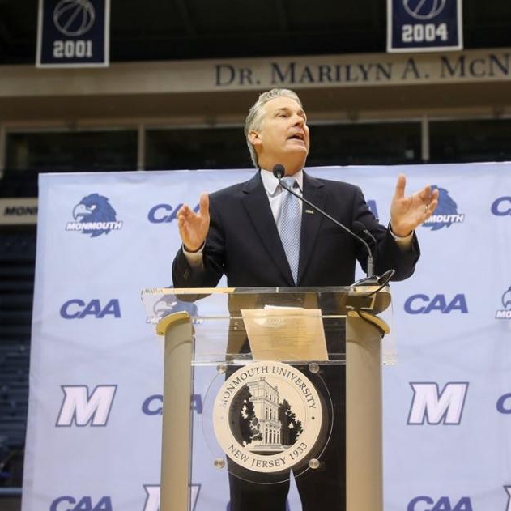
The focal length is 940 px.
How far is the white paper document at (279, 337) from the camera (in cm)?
191.1
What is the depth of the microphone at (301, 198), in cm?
217.9
